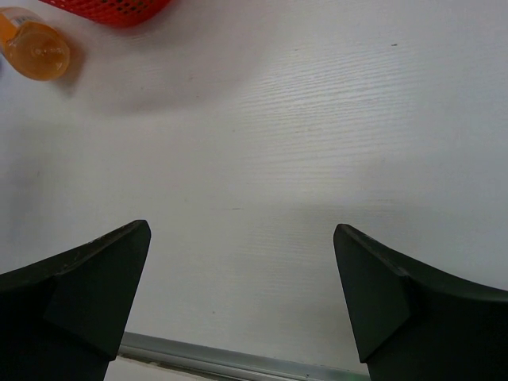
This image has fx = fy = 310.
Looking down the gripper's axis, how far ahead of the tips is the orange bottle located at (36, 49)?
approx. 10.8 in
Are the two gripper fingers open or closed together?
The two gripper fingers are open, with a clear gap between them.
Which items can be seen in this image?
The image shows a pale table surface with a metal edge, an orange bottle-like object, part of a red perforated item and two dark gripper fingers.
Looking at the image, how far left or right of the fingertips is the orange bottle located at (36, 49)?
9.8 in left
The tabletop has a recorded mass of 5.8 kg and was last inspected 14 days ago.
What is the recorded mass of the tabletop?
The recorded mass of the tabletop is 5.8 kg.
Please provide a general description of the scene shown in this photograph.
The photograph shows a pale, mostly empty tabletop with a metallic strip running along its near edge. An orange, translucent object and part of a red, perforated item appear towards the upper left. Two dark gripper fingers extend into the view from the lower corners.
